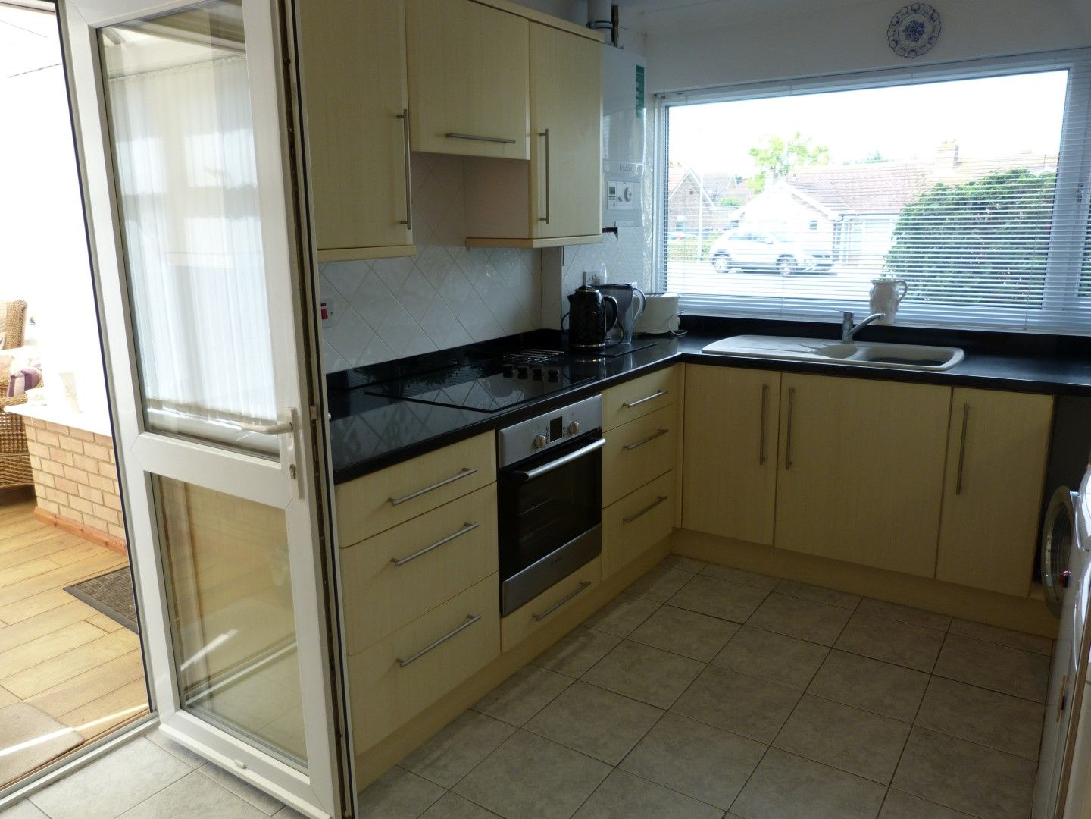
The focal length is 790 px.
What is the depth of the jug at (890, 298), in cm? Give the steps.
Endpoints: (888, 278), (888, 325)
Real size ~ 20.4 cm
Size in pixels = 325 - 278 = 47 px
Depth = focal length * real size / size in pixels = 790 * 20.4 / 47 = 342.9 cm
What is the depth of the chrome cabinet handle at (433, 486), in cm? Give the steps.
Endpoints: (388, 504), (476, 468)
Real size ~ 24.8 cm
Size in pixels = sqrt((476 - 388)**2 + (504 - 468)**2) = 95 px
Depth = focal length * real size / size in pixels = 790 * 24.8 / 95 = 206.2 cm
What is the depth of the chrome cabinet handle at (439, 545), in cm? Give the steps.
Endpoints: (392, 564), (479, 523)
Real size ~ 25.5 cm
Size in pixels = sqrt((479 - 392)**2 + (564 - 523)**2) = 96 px
Depth = focal length * real size / size in pixels = 790 * 25.5 / 96 = 209.8 cm
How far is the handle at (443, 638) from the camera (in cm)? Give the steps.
Endpoints: (398, 666), (480, 614)
Real size ~ 26.6 cm
Size in pixels = sqrt((480 - 398)**2 + (666 - 614)**2) = 97 px
Depth = focal length * real size / size in pixels = 790 * 26.6 / 97 = 216.6 cm
